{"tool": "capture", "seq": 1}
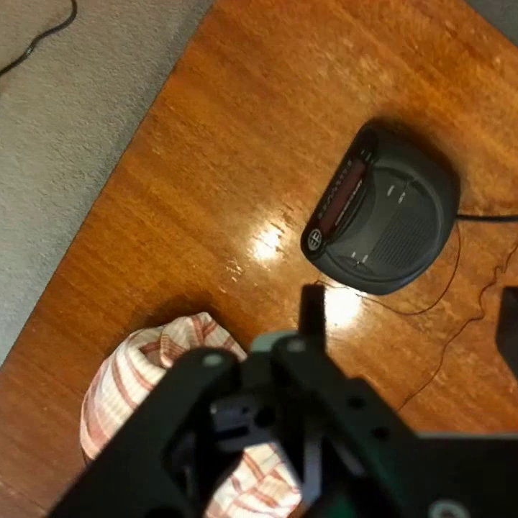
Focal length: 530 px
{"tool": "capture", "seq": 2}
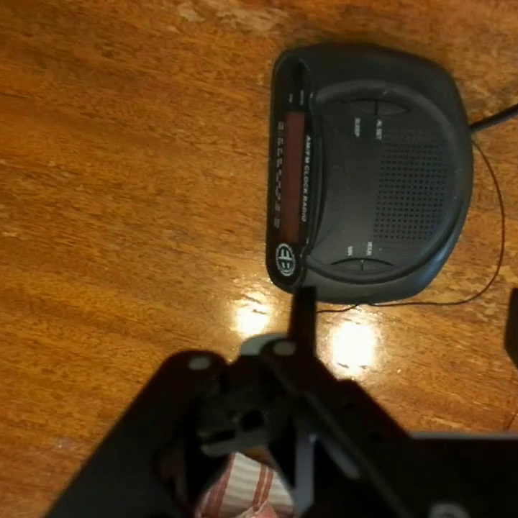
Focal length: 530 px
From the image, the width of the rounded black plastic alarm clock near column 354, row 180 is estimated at 4 in.
